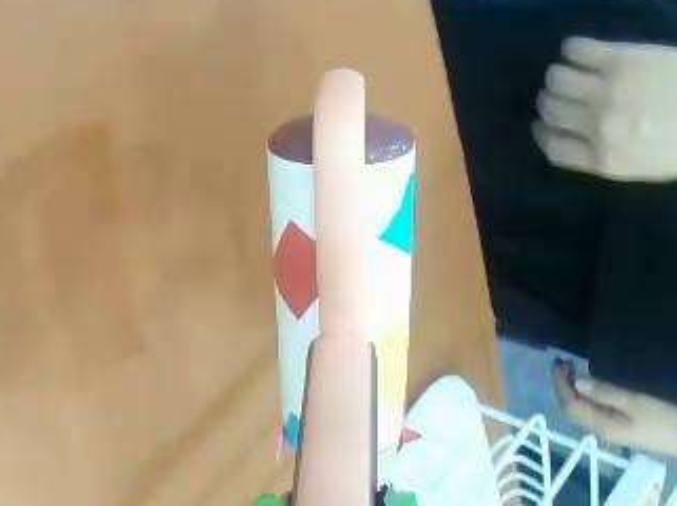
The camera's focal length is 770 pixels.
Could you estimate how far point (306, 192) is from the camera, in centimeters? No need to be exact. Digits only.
19
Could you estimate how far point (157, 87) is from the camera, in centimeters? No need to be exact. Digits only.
25
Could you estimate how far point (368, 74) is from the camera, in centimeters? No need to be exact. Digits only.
32
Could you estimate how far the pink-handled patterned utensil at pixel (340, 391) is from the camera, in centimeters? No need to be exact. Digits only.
16
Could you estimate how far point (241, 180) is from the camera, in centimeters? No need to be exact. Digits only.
29
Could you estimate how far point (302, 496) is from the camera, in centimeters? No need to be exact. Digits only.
14
